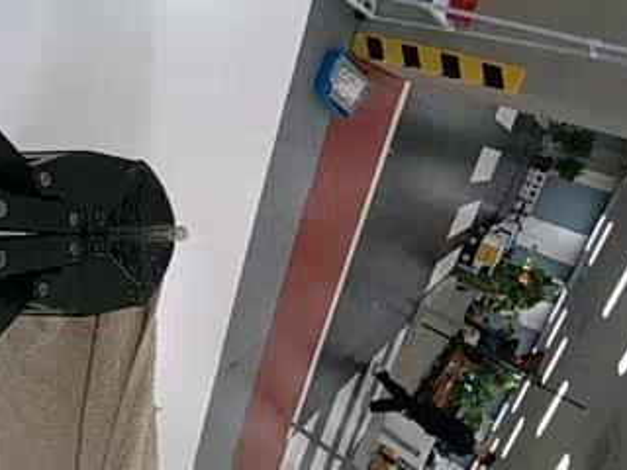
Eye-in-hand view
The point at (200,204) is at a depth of 0.44 meters.
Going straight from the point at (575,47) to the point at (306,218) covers 1.46 meters.
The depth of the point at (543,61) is 1.63 meters.
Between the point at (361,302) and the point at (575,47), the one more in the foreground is the point at (575,47).
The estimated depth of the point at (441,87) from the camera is 2.45 meters.
